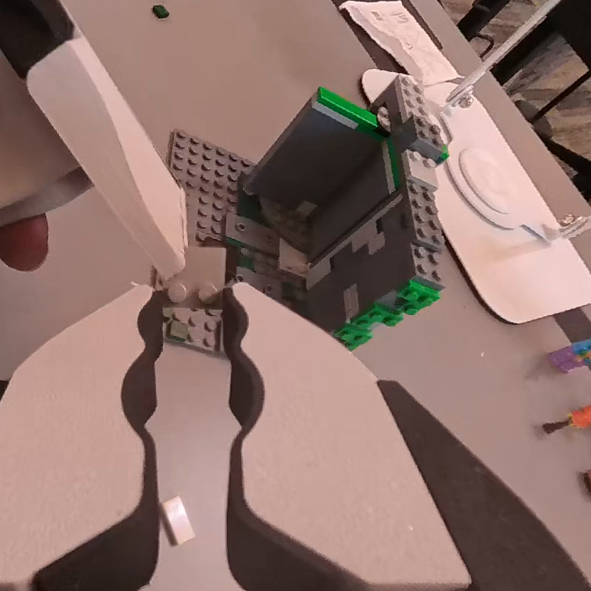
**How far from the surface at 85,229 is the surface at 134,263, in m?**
0.027m

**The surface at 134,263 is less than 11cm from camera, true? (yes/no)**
no

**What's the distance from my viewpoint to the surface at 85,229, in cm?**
The depth is 22.7cm.

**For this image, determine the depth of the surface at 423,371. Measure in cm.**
That's 31.9cm.

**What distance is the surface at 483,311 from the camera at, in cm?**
Around 38.5cm.

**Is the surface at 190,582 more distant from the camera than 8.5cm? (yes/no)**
yes

